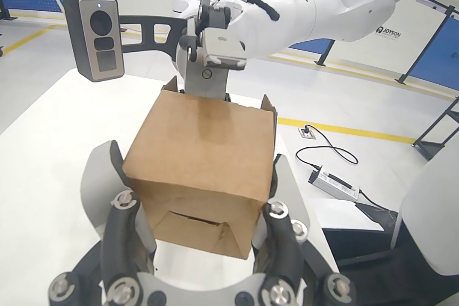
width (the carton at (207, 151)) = 7.7 cm
